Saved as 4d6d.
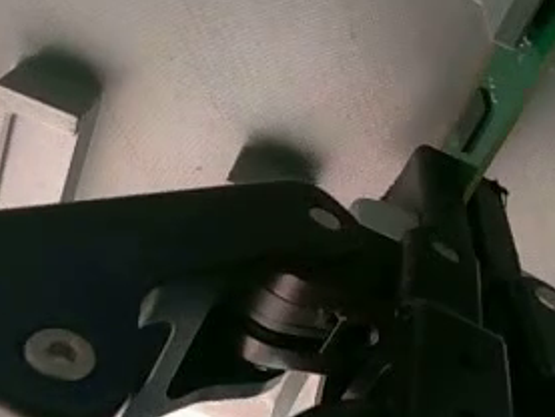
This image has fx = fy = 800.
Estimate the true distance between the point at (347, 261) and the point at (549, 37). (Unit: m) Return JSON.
{"value_m": 0.049}
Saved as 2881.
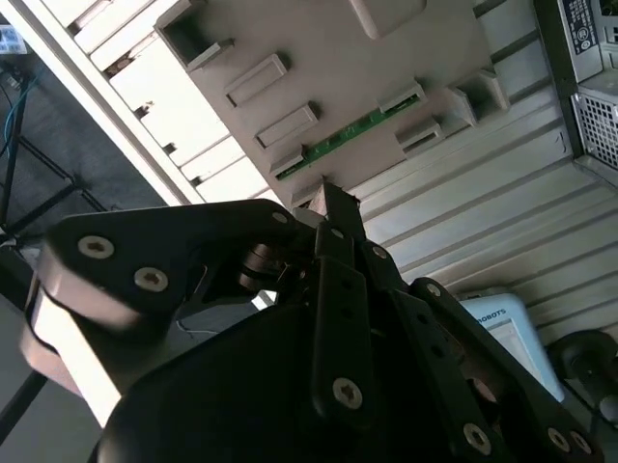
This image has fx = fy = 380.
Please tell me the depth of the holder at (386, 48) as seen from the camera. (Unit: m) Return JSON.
{"value_m": 0.304}
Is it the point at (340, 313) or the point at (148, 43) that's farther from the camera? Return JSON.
{"value": "point at (148, 43)"}
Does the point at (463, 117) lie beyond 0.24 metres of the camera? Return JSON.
{"value": true}
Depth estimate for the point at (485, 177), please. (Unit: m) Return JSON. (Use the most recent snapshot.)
{"value_m": 0.362}
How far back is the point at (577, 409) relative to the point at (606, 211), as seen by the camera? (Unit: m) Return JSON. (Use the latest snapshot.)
{"value_m": 0.115}
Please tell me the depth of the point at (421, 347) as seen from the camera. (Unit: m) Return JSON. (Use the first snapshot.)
{"value_m": 0.090}
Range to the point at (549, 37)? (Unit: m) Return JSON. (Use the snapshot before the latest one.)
{"value_m": 0.124}
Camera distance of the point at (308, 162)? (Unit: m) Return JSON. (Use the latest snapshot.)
{"value_m": 0.328}
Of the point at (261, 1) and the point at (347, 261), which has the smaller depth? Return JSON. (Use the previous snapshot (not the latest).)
{"value": "point at (347, 261)"}
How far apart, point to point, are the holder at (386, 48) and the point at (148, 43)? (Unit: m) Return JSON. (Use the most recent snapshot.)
{"value_m": 0.198}
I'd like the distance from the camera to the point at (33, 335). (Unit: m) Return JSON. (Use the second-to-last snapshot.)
{"value_m": 0.078}
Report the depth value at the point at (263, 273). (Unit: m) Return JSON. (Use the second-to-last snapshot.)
{"value_m": 0.107}
